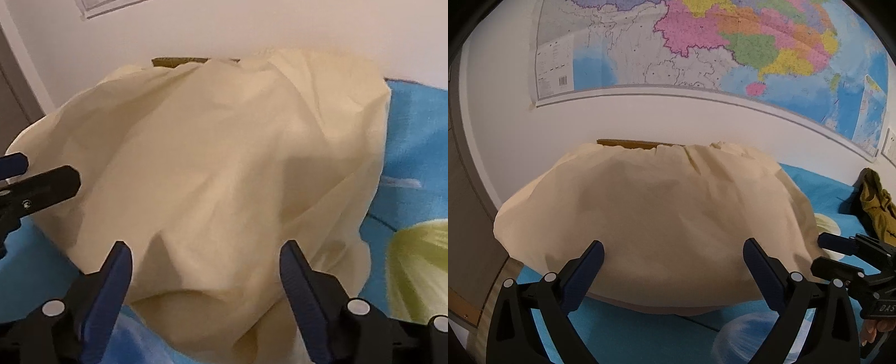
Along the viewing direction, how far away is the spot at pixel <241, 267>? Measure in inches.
About 5.3 in.
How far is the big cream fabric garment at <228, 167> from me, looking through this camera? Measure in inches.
Roughly 6.5 in from the viewpoint.
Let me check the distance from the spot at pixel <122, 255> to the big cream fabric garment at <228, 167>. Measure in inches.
3.2 in
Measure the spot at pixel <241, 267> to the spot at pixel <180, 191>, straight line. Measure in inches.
I'd say 2.2 in.
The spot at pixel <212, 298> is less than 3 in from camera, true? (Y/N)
N
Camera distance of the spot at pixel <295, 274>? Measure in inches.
Estimated at 3.9 in.
